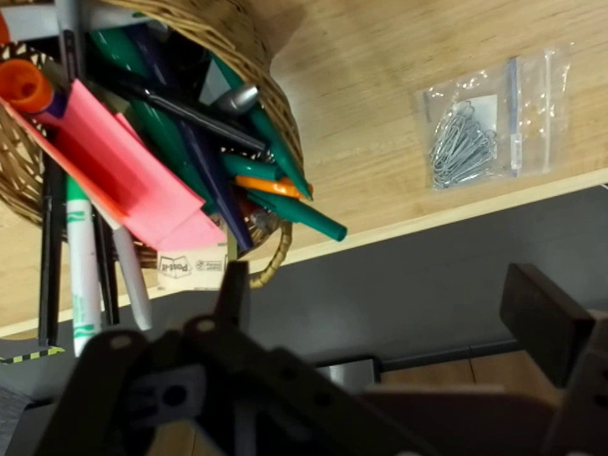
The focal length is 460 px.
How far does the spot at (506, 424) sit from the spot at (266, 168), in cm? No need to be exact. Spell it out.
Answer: sixteen centimetres
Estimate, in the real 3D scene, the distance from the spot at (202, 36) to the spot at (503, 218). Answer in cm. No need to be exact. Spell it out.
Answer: one hundred eighty-four centimetres
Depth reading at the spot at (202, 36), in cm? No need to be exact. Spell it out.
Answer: nineteen centimetres
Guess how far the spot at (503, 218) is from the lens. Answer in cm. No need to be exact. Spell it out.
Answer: one hundred eighty-three centimetres
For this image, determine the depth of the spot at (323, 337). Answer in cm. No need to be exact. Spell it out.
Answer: two hundred fifty-one centimetres
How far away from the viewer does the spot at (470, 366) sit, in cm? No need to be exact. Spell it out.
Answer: two hundred forty-five centimetres
